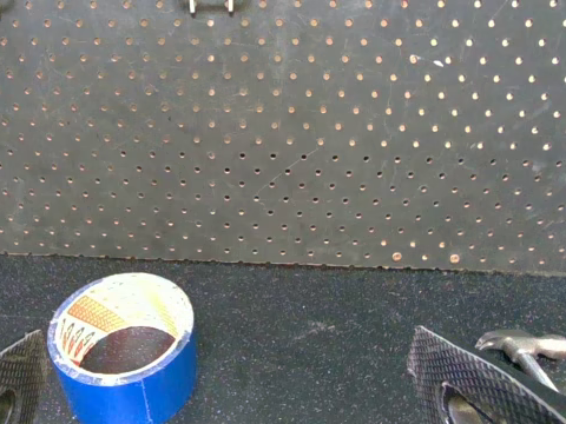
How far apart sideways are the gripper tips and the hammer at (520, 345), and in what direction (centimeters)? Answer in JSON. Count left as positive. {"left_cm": -20.0}
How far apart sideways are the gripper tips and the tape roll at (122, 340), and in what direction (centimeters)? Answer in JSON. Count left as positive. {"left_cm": 8.3}
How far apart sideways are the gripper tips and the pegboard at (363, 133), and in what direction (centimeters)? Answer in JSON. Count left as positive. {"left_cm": -10.5}
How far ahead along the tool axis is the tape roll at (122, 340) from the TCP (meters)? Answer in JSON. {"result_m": 0.134}
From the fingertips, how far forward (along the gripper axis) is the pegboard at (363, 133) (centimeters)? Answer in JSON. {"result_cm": 23.7}
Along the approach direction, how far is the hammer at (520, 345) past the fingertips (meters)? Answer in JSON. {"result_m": 0.122}
